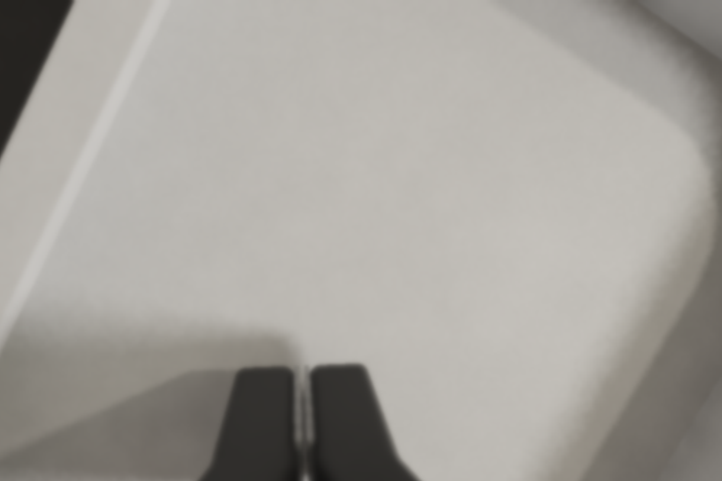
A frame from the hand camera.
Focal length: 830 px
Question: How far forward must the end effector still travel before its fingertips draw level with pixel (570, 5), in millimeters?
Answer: Around 24 mm

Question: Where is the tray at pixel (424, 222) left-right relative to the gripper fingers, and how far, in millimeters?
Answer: Right by 18 mm

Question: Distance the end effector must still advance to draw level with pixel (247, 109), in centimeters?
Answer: Around 1.5 cm

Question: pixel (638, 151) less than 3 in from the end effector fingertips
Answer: Yep

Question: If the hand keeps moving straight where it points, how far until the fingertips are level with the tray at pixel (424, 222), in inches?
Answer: Around 0.5 in

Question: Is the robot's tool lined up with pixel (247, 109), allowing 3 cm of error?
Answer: Nope

